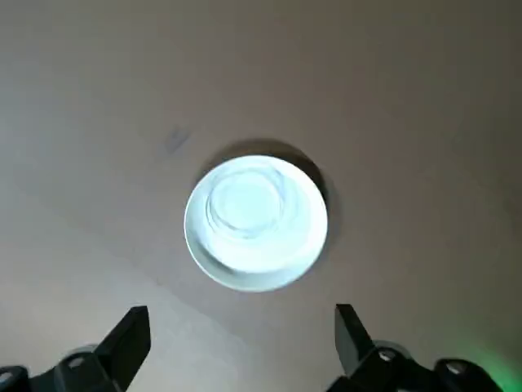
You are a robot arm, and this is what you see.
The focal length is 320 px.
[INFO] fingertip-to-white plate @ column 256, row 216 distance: 0.27 metres
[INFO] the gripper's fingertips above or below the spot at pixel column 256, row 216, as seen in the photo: below
